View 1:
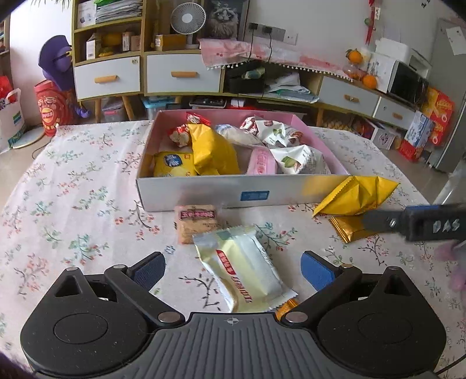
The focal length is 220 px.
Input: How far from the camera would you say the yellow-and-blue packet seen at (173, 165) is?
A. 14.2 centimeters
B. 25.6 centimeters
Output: B
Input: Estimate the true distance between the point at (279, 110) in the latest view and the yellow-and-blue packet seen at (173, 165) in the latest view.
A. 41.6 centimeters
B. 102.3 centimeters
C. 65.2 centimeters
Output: B
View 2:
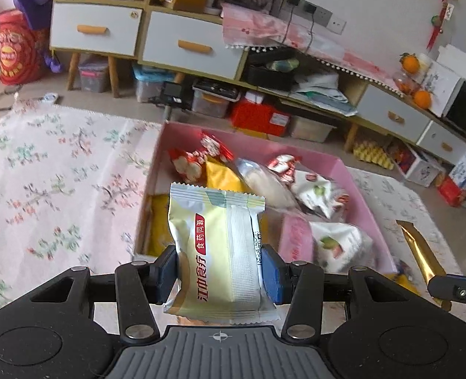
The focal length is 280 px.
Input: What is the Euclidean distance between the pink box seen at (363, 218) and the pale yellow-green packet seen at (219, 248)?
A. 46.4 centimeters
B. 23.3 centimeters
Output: B
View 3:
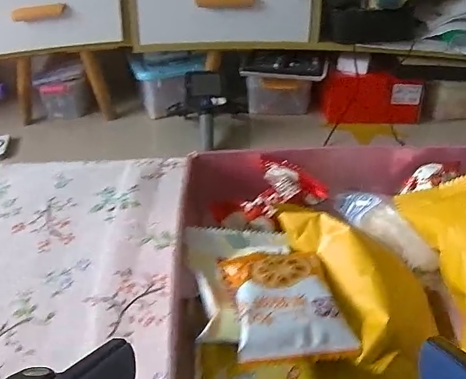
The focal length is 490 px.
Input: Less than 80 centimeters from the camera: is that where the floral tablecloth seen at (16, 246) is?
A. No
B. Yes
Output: B
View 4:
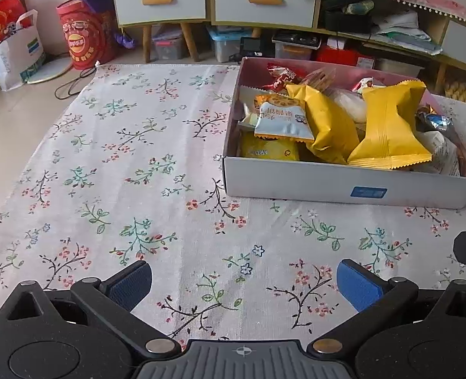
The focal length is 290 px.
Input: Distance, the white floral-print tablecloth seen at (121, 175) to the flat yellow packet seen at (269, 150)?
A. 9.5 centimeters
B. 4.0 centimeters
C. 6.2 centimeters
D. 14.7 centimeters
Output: D
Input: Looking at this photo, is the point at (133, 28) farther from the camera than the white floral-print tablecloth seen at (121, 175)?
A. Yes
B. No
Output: A
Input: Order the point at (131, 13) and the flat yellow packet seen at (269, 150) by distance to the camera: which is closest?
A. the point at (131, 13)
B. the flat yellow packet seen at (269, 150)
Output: B
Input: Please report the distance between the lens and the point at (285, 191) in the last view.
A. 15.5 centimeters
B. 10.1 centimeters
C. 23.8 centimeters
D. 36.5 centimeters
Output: C
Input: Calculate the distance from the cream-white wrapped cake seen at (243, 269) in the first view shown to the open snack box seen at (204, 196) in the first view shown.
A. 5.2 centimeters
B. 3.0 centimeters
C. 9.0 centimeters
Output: C
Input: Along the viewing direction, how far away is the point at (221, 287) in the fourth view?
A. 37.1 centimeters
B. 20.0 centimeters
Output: B
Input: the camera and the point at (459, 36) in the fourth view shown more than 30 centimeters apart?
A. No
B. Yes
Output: B
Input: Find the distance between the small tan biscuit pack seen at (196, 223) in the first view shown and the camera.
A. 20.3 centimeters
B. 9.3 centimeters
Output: A
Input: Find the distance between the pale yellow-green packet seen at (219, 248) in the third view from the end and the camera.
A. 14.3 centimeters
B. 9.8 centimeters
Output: A
